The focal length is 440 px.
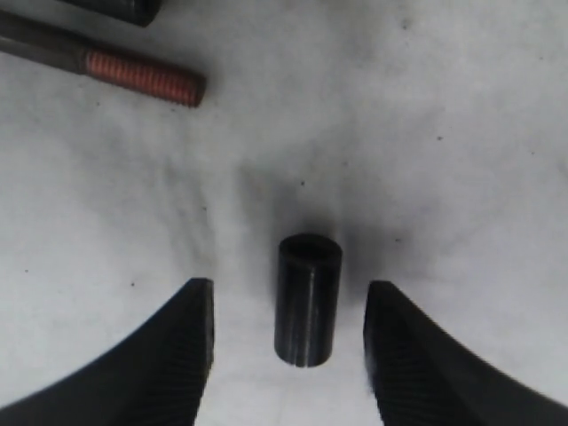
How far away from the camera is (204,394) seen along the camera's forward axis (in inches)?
6.18

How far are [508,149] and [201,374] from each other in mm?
97

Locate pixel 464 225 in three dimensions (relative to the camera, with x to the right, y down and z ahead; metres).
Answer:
(0.051, 0.009, 0.126)

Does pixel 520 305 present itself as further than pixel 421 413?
Yes

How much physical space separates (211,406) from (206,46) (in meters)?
0.124

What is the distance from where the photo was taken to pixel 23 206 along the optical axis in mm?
133

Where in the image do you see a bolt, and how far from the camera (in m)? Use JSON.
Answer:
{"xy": [146, 79], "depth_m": 0.107}

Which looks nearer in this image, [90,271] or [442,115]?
[442,115]

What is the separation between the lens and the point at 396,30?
4.24 inches

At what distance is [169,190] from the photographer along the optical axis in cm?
12.8

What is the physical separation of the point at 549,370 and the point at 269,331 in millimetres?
92

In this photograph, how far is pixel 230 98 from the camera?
11.7cm

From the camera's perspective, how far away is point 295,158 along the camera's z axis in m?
0.122

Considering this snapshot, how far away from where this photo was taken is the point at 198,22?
0.110 meters

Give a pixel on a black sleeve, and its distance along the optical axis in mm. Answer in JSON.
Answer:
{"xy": [309, 302], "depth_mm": 115}

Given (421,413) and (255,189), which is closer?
(421,413)

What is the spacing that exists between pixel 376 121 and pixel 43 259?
0.363 ft

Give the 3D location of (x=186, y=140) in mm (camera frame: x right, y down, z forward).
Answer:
(-27, -15, 122)

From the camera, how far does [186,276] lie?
0.455 feet
